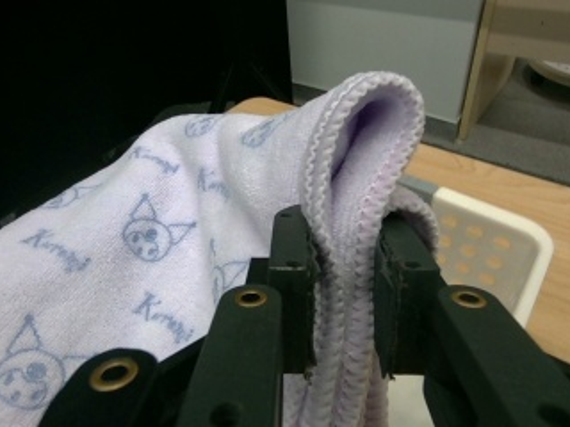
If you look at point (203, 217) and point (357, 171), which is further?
point (203, 217)

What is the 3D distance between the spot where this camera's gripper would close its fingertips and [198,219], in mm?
69

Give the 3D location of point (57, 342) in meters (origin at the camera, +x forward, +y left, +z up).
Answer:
(0.122, 0.070, -0.040)

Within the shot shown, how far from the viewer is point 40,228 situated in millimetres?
147

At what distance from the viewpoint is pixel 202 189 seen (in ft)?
0.535

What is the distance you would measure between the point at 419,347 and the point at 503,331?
2.0 cm

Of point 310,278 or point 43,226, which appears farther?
point 43,226

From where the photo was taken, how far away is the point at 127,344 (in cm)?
12.8

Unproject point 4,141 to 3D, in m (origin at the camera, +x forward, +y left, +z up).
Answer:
(0.849, 0.598, 0.154)

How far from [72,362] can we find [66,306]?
0.017 metres

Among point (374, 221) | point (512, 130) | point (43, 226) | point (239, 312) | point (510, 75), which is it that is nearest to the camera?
point (239, 312)

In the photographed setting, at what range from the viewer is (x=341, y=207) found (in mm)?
97

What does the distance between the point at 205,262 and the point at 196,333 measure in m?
0.029

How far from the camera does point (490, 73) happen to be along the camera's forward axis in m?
1.317

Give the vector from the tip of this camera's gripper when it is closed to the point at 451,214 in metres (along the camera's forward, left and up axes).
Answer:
(0.106, -0.082, 0.006)

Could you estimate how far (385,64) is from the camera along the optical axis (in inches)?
52.13

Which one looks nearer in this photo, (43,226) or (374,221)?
(374,221)

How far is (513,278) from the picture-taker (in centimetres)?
20.6

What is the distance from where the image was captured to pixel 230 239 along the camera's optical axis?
139mm

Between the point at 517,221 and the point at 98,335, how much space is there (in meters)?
0.199

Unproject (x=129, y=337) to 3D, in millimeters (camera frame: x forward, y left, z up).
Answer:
(130, 51, -41)

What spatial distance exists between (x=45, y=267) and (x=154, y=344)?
44mm

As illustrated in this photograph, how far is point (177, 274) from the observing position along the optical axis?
145 millimetres

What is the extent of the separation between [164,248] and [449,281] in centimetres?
18.0

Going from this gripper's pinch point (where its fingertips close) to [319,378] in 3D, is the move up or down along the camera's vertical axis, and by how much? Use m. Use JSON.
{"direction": "down", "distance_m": 0.033}

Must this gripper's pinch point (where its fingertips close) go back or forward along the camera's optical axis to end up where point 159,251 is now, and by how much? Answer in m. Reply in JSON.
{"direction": "forward", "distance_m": 0.040}

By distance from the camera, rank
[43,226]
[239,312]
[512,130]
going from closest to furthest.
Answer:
[239,312] < [43,226] < [512,130]
